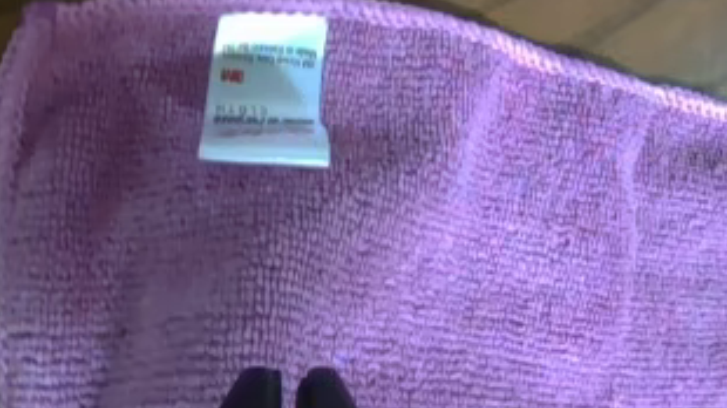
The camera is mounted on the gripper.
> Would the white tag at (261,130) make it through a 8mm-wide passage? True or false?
false
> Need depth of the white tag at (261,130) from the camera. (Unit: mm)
136mm from the camera.
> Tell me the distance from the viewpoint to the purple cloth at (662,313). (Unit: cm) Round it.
The depth is 17cm.
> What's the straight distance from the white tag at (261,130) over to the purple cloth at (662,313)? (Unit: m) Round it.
Estimated: 0.10m.
